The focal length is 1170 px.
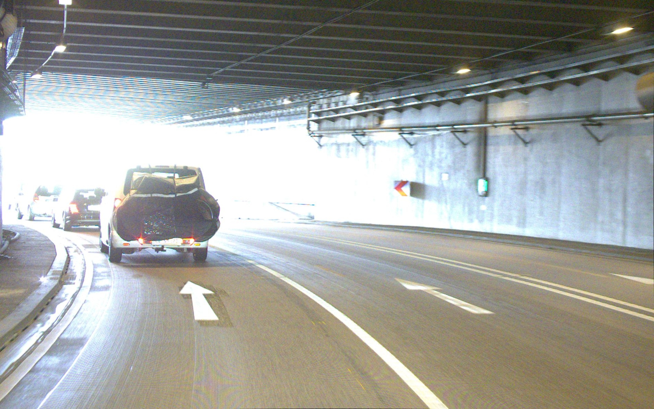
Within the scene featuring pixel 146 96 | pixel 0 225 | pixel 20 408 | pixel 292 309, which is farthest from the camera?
pixel 146 96

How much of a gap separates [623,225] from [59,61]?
1796cm

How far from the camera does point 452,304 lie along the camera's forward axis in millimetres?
14673

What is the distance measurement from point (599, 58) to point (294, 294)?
47.7ft

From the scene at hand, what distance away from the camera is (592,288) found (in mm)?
16682

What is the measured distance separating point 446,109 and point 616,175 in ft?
35.1

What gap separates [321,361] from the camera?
33.4 feet

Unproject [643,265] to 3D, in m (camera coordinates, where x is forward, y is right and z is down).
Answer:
(20.82, 5.69, 1.15)

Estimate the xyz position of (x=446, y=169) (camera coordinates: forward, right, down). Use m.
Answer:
(36.86, 3.85, -0.98)

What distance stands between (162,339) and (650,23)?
15990 millimetres

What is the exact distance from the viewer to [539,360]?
1013 cm

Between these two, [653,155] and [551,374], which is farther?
[653,155]

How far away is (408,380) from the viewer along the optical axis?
914 centimetres

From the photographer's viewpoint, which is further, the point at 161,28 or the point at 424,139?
the point at 424,139

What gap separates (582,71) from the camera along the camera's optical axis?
28.7 metres

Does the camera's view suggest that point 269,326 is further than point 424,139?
No

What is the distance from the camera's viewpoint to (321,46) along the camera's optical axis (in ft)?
95.9

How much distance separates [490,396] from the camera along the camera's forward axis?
27.9 feet

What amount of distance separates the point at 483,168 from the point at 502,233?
9.37 ft

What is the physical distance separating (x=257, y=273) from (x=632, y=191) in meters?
10.5

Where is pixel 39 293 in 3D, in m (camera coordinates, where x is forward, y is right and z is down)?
(15.19, -3.72, 1.20)

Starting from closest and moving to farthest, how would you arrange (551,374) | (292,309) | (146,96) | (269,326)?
(551,374) → (269,326) → (292,309) → (146,96)

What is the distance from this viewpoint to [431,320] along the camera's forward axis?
12.9 meters
